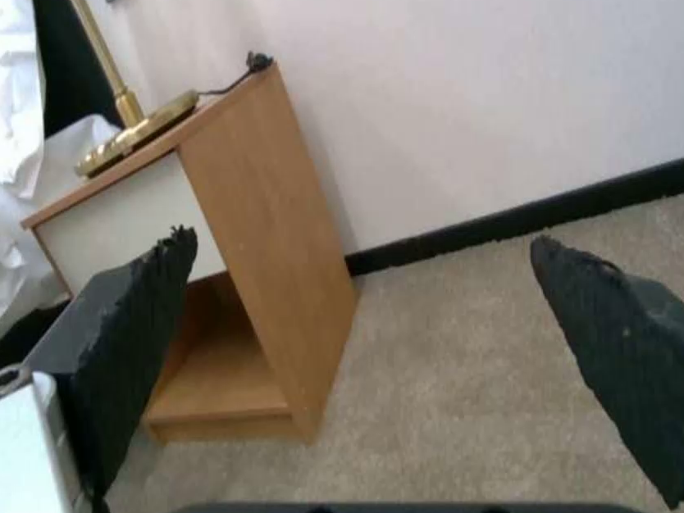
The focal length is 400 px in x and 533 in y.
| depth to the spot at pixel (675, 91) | 67.9 centimeters |
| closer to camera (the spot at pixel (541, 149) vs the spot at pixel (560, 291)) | The spot at pixel (560, 291) |
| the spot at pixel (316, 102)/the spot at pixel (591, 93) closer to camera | The spot at pixel (591, 93) |
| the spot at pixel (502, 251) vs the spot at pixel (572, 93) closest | The spot at pixel (572, 93) |
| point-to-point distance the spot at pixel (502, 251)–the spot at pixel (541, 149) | 16.9 centimeters |
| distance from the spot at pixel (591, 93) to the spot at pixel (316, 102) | 52.1 centimeters |
